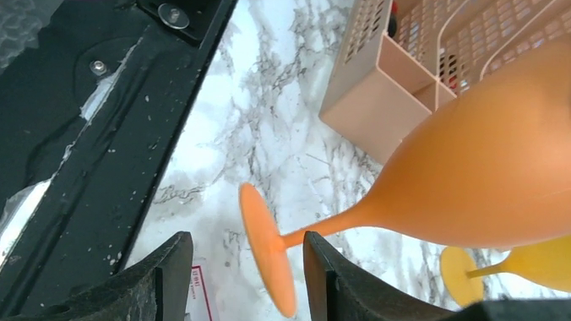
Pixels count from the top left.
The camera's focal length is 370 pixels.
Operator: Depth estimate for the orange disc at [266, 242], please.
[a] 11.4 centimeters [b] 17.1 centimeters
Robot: [b]
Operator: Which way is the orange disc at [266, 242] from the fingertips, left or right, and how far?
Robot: Right 0.7 centimeters
